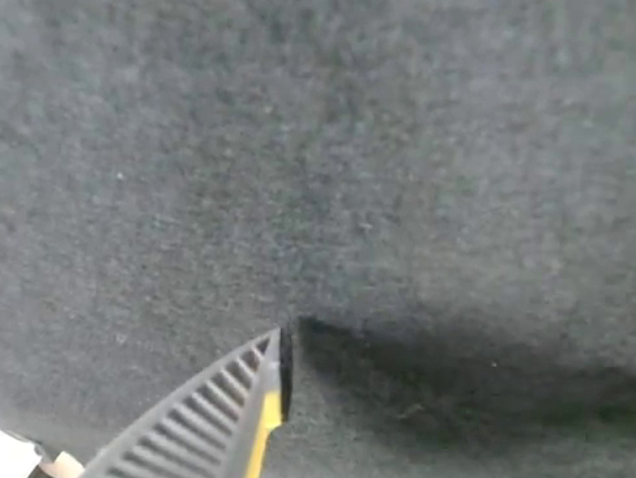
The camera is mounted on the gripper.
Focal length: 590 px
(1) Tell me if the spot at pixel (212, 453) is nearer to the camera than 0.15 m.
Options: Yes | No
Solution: Yes
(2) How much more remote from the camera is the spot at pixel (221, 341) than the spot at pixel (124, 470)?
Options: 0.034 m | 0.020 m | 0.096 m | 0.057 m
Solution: 0.096 m
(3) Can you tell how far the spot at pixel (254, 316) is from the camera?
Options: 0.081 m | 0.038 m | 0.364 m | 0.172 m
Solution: 0.172 m
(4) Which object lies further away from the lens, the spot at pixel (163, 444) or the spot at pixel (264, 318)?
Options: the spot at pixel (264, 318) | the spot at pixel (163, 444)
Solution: the spot at pixel (264, 318)
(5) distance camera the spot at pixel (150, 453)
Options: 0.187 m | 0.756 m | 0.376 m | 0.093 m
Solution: 0.093 m
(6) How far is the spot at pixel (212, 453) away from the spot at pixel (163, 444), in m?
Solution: 0.008 m.
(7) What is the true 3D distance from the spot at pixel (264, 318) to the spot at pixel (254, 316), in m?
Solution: 0.004 m.
